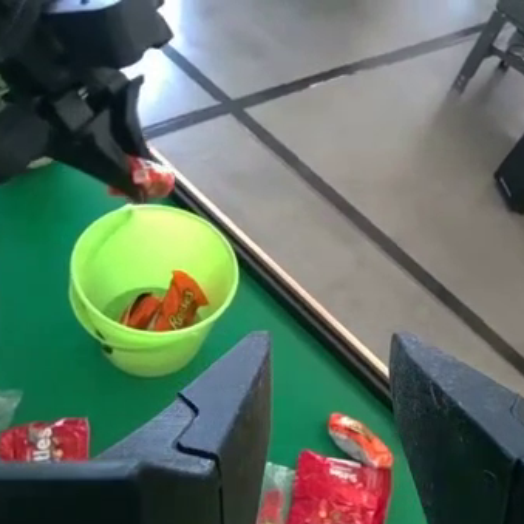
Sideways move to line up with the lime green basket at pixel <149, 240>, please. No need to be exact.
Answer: 16 cm left
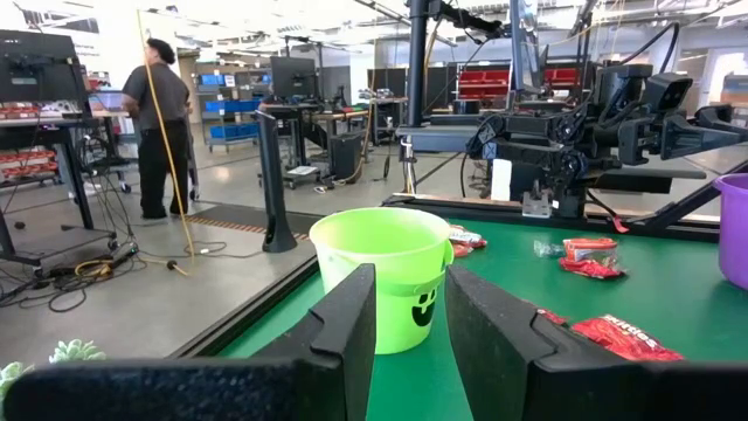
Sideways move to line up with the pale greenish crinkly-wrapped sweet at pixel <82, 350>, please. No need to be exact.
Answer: 15 cm left
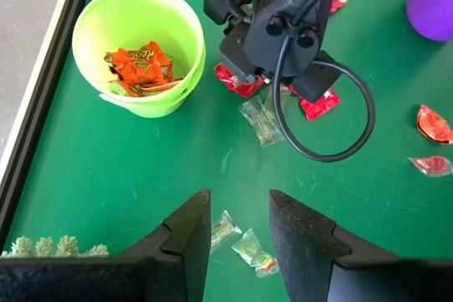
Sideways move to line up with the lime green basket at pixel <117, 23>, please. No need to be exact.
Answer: 14 cm left
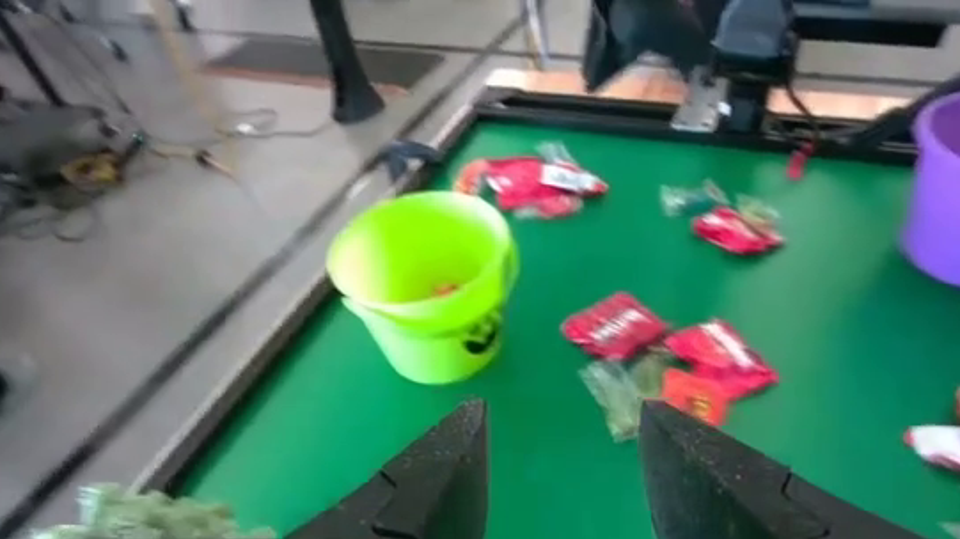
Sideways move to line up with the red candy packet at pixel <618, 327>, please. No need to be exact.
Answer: 8 cm right
